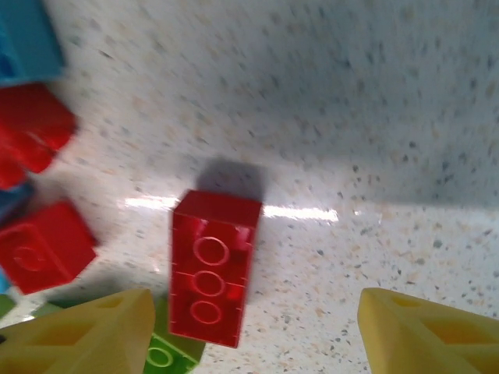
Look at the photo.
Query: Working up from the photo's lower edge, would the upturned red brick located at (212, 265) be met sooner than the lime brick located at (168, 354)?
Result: no
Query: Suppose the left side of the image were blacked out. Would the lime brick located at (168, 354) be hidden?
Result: yes
